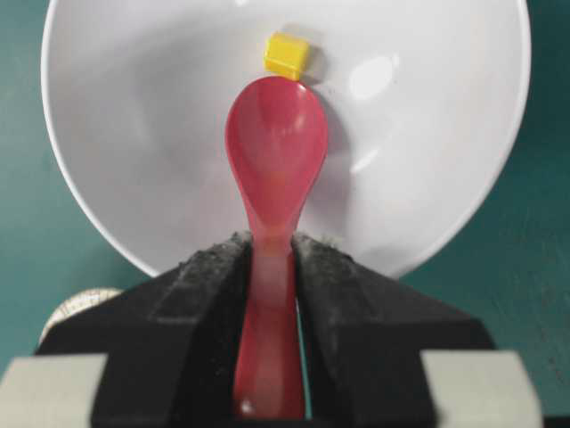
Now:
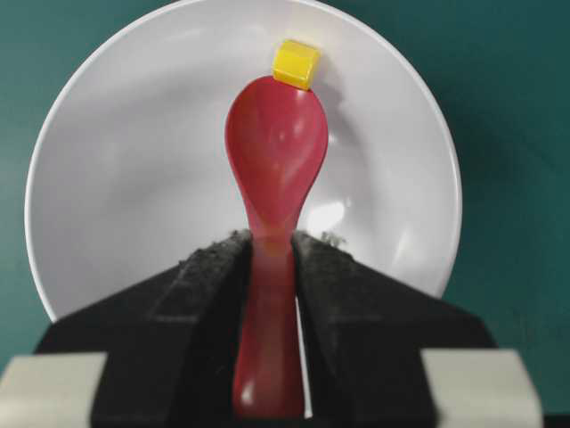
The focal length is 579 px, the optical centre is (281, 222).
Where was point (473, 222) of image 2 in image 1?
[536, 103]
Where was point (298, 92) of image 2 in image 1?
moved
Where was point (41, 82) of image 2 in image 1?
out of view
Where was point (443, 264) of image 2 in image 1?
[509, 134]
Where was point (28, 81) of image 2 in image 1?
out of view
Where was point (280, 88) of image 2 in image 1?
moved
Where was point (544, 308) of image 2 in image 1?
out of view
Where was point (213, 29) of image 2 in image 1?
out of view
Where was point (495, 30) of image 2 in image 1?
out of view
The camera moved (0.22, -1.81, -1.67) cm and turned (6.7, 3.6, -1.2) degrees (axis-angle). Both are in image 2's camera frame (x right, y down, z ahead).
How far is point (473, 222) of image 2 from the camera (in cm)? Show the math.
Same point in image 1: (536, 103)
Lens distortion: small
Corrected for the turn = (536, 103) rotated by (-6.7, -3.6, 1.2) degrees = (492, 179)
Parallax in y = 179 - 222 = -43 px
Pixels from centre = 179 - 222 = -43 px
Depth = (focal length × move down - pixels from centre × move ahead) / parallax = (579 × (-1.81) - (-43) × (-1.67)) / (-43) = (-1047.99 - 71.81) / (-43) = -1119.8 / (-43) = 26.0 cm
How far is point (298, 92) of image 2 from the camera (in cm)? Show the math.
Same point in image 1: it moved, so can't triangulate
Depth by eye ≈ 19.8 cm
